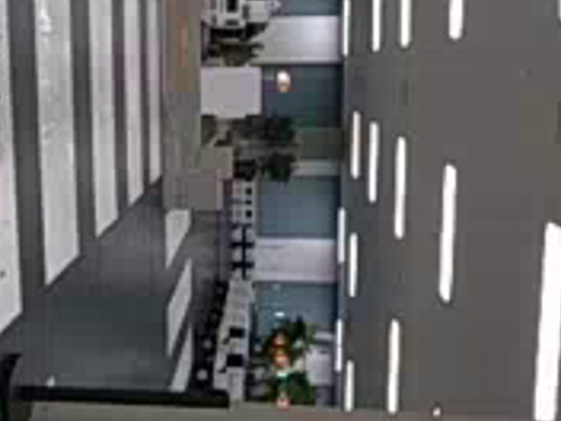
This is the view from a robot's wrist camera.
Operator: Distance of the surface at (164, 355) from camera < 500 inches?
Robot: yes
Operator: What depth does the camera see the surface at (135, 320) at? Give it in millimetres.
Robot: Approximately 5295 millimetres.
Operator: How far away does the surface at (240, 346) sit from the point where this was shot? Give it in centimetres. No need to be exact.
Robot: 998 centimetres or so.
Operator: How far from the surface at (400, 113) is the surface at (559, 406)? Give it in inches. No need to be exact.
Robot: It's about 200 inches.
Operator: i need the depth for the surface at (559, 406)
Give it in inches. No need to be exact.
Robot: Close to 166 inches.
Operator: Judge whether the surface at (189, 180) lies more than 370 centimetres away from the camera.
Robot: yes
